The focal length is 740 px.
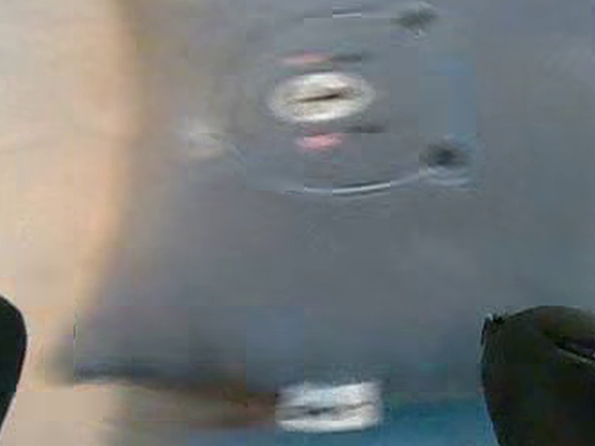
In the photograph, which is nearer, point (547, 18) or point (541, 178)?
point (541, 178)

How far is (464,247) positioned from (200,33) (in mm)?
125

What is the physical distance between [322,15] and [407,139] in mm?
59

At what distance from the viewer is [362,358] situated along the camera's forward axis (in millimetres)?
227

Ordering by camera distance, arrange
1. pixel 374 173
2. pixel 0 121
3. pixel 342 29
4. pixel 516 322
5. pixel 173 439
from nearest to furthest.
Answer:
pixel 516 322 → pixel 374 173 → pixel 342 29 → pixel 173 439 → pixel 0 121

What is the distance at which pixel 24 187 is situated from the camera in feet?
1.32

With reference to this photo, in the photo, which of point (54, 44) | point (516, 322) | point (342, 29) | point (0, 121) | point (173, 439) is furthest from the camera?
point (54, 44)

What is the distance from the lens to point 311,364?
22.5 cm

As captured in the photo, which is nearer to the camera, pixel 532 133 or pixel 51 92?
pixel 532 133

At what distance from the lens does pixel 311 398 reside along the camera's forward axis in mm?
230

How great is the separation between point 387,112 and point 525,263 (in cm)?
6.2

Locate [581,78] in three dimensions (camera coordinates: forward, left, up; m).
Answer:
(0.261, -0.093, 0.047)

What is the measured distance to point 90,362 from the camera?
22.1 centimetres

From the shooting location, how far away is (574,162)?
0.800ft

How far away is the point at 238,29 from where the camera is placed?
0.874 ft

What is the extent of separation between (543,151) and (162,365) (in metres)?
0.14

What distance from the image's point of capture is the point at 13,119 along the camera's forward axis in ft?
1.48

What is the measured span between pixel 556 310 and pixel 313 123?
14.9 centimetres

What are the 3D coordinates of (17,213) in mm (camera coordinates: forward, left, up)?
(388, 154, 6)

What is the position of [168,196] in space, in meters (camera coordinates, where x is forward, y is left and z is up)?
(0.238, 0.043, 0.008)

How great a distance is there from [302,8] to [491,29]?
64 millimetres

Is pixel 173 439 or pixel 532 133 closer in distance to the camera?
pixel 532 133

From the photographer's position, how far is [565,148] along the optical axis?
0.804ft
